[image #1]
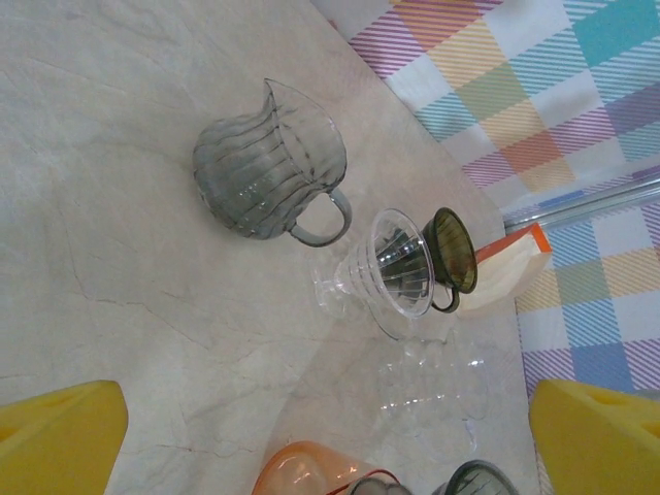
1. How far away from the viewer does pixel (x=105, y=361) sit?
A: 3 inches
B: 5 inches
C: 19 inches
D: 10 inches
D
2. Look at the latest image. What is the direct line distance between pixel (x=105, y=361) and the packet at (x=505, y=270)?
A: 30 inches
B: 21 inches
B
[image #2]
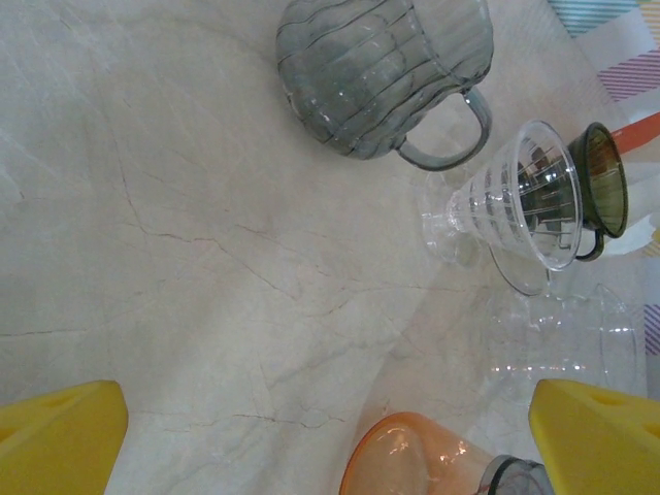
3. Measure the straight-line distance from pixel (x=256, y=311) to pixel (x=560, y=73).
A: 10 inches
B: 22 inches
B
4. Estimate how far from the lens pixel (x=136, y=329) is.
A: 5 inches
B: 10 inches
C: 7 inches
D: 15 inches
C
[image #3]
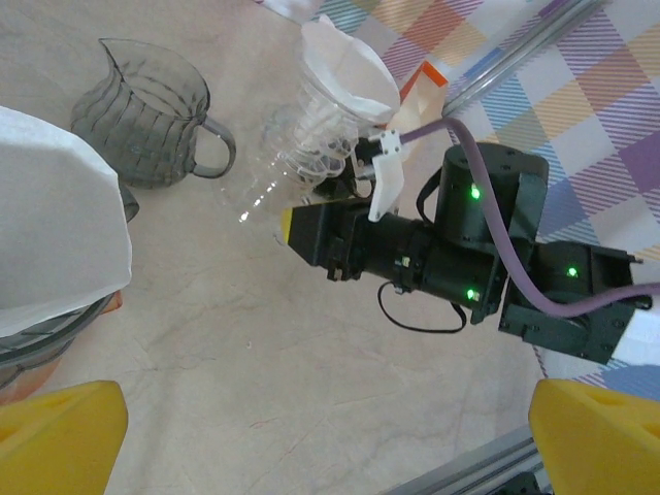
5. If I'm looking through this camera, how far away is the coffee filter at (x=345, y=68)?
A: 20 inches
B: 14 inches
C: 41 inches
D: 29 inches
B
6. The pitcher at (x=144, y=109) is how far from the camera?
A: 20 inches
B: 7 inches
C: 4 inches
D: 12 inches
D
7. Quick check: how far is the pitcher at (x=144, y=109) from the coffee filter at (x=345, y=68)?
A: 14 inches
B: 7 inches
B
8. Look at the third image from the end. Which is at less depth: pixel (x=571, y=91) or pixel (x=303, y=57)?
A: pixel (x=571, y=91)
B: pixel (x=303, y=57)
B
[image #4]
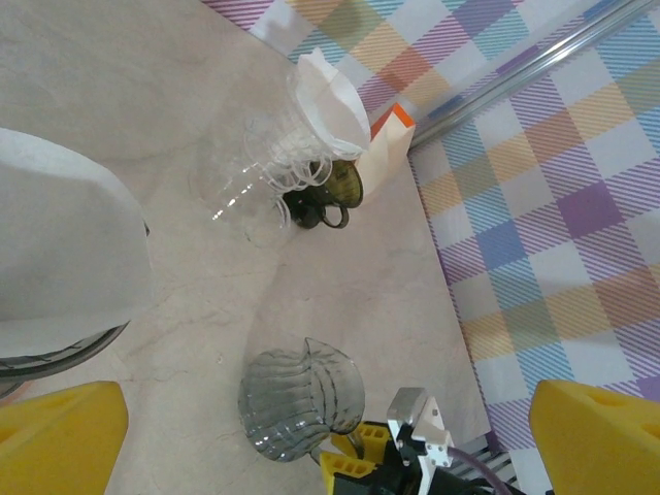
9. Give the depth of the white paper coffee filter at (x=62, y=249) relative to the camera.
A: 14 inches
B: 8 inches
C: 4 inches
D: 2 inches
B
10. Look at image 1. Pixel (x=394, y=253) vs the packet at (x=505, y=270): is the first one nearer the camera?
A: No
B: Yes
B
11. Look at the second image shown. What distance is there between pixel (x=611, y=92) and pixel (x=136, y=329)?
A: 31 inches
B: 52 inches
A
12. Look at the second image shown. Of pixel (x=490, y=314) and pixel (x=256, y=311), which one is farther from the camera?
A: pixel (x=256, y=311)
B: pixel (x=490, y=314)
B
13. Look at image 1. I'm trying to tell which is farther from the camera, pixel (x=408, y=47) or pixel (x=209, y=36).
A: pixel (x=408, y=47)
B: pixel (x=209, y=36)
A
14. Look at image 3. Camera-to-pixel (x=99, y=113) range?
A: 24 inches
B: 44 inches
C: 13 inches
C
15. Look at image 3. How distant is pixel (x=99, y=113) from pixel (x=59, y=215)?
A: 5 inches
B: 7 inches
B
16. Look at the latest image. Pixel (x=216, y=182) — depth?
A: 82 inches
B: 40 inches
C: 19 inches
C
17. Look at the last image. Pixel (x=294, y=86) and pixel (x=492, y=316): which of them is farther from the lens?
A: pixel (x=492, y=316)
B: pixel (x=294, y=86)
A
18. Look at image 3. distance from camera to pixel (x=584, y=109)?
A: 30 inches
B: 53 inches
A
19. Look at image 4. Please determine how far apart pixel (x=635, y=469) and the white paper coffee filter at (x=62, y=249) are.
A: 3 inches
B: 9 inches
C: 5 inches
B
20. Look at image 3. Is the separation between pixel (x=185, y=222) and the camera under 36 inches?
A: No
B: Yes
B
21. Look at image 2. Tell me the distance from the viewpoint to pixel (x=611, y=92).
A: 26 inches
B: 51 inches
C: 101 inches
A
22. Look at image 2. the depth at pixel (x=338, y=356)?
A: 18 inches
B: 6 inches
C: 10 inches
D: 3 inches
C
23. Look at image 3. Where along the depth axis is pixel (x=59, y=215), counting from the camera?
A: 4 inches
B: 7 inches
B
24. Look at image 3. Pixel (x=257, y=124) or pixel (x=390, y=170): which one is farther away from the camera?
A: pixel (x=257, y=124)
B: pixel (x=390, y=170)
A
